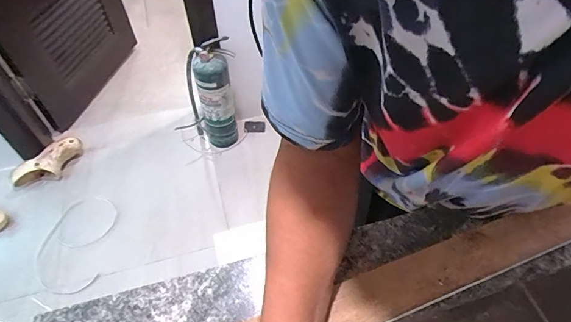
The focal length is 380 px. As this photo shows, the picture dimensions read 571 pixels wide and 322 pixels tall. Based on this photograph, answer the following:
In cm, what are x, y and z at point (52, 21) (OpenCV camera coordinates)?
(-85.0, -51.1, 139.1)

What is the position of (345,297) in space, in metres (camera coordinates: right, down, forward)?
(0.057, 0.128, 0.351)

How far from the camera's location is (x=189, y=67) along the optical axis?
1381mm

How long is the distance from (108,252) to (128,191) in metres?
0.25

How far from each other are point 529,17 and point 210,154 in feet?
4.94

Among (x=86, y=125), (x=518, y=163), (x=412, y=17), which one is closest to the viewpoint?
(x=412, y=17)

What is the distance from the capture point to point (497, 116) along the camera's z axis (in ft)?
0.78

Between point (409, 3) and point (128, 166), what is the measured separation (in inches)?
59.63

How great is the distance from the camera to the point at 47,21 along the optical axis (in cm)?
135.8

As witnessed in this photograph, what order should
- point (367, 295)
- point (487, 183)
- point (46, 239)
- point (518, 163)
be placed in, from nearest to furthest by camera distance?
point (518, 163), point (487, 183), point (367, 295), point (46, 239)

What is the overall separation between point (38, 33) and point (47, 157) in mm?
451

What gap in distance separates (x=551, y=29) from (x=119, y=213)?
1467 millimetres

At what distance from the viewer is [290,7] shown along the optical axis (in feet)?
0.88

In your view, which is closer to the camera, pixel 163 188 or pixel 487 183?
pixel 487 183

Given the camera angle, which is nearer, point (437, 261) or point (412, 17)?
point (412, 17)

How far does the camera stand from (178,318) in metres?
0.35

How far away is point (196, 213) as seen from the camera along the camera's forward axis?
1460mm

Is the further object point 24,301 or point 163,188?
point 163,188

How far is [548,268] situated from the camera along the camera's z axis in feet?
1.24

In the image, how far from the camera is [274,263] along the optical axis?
1.045 feet

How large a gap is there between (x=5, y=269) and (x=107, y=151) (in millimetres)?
544

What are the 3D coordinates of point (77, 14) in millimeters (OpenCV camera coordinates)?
(-856, -603, 1567)

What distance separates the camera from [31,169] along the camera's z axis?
1.44 meters
